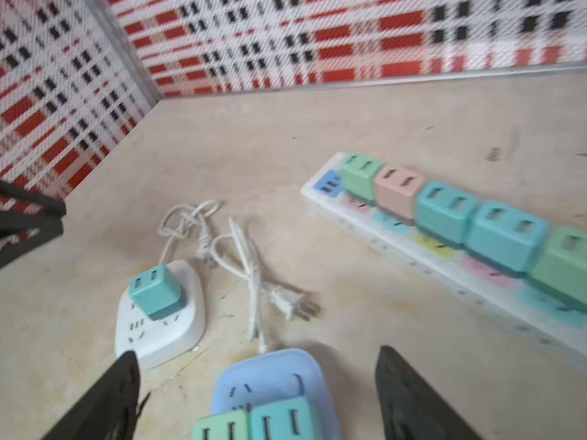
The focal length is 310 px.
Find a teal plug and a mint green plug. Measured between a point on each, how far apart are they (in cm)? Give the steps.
Teal plug: at (158, 295), depth ≈ 31.3 cm
Mint green plug: at (222, 435), depth ≈ 20.0 cm
Difference across the image ≈ 9.2 cm
Depth difference = 31.3 - 20.0 = 11.3 cm
Distance = √(difference across the image² + depth difference²) = √(9.2² + 11.3²) = 14.6 cm
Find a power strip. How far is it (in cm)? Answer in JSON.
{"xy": [161, 339], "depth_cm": 32.0}
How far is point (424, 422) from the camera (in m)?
0.07
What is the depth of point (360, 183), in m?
0.31
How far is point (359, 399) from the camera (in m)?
0.25
